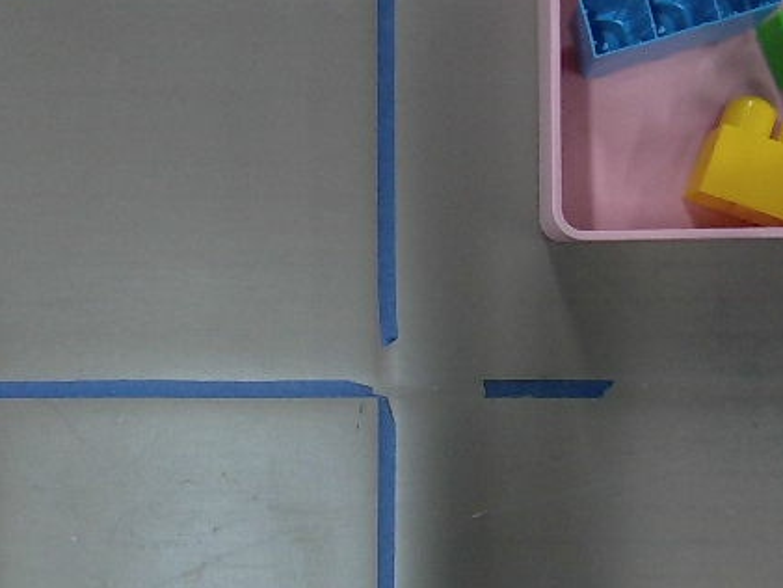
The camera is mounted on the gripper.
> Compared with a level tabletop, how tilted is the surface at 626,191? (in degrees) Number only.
0
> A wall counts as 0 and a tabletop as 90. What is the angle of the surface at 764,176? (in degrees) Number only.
88
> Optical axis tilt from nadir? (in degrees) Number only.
3
